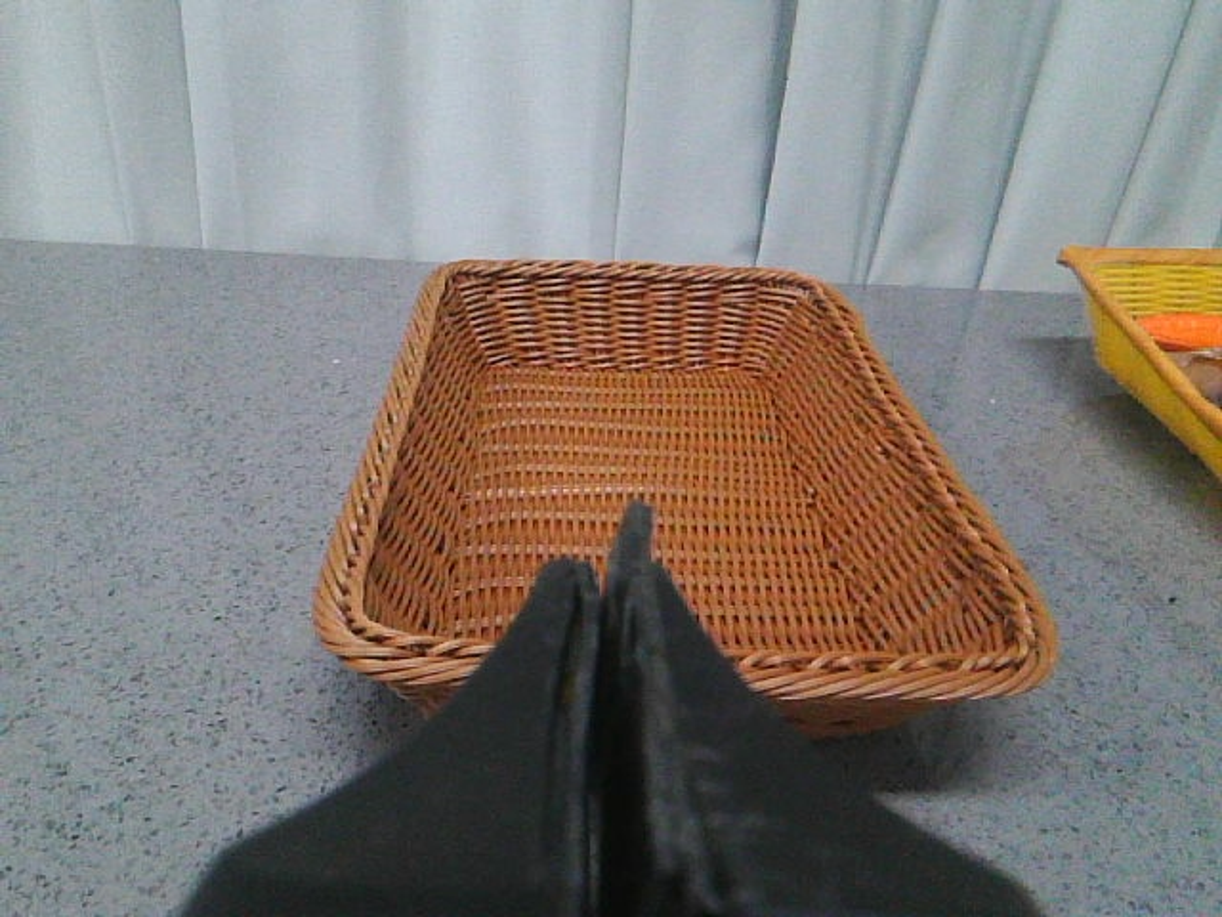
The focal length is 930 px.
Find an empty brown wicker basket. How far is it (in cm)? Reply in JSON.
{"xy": [392, 469], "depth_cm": 36.7}
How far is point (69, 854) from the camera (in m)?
0.29
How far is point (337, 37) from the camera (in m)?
0.65
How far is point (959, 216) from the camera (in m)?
0.75
